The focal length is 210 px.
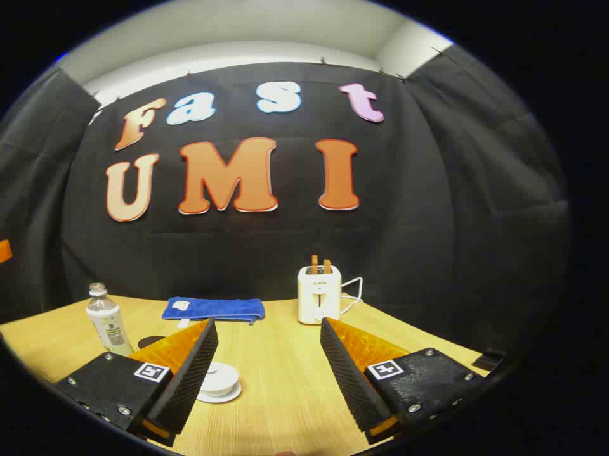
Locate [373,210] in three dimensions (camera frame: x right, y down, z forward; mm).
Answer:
(289, -81, 806)

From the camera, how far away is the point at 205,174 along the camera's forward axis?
2.199 feet

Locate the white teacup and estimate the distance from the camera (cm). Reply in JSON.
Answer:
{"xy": [220, 380], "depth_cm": 19.1}

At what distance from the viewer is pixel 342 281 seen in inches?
31.48

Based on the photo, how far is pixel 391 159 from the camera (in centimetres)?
82.3

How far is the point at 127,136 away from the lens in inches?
22.05

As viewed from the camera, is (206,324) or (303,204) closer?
(206,324)

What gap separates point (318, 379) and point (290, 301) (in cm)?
48.4

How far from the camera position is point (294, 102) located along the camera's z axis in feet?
2.444

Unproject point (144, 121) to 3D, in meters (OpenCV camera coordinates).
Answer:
(-0.682, -0.573, 0.580)

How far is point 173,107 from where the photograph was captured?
2.012 ft

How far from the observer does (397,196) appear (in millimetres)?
789

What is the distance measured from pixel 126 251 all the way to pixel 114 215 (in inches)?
7.23

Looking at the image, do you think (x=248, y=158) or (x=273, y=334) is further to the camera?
(x=248, y=158)

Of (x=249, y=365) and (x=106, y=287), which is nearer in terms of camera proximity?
(x=249, y=365)

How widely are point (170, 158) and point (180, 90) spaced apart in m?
0.439

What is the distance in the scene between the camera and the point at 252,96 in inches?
27.86

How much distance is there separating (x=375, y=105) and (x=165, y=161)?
1.025 metres
